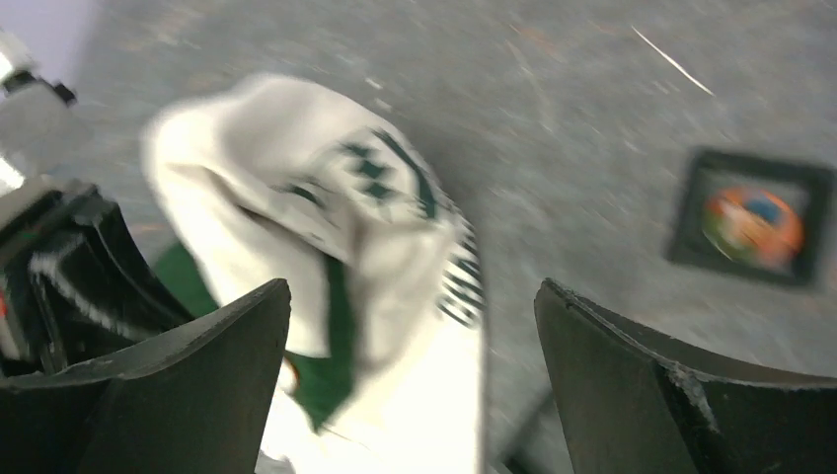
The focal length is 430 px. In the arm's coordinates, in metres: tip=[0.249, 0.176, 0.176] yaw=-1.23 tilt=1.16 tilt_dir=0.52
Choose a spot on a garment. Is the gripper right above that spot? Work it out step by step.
Garment: at (303, 199)
Where the gripper would land: (507, 314)
Gap right in the image: about -0.093 m
Gap up in the image: about 0.062 m
Image right, in the arm's axes = (cos(yaw), sin(yaw)) = (cos(-1.23), sin(-1.23)) = (0.334, -0.942)
Image up, in the arm's axes = (-sin(yaw), cos(yaw)) = (0.942, 0.334)
Move = gap right * image right + gap up * image up = -0.093 * (0.334, -0.942) + 0.062 * (0.942, 0.334) = (0.027, 0.108) m
New position = tip + move = (0.249, 0.176) + (0.027, 0.108) = (0.276, 0.284) m
Distance to move = sqrt(0.027^2 + 0.108^2) = 0.111 m
Lined up (within 0.02 m)? 0.111 >= 0.02, so no
